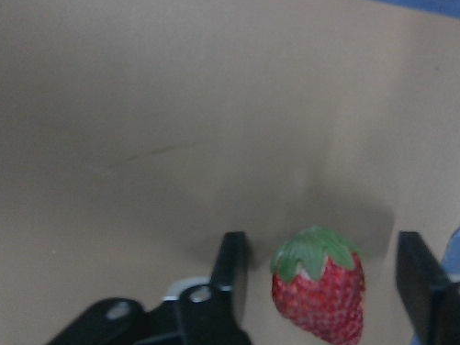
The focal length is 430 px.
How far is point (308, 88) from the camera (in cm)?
13.3
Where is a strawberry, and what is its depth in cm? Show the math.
Pixel: (317, 280)
Endpoints: (317, 227), (317, 336)
Size in the image = 336 - 227 = 109 px
True size: about 3.4 cm
Distance = focal length * true size / size in the image = 430 * 3.4 / 109 = 13.4 cm
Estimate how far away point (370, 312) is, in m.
0.166
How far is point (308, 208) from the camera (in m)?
0.148
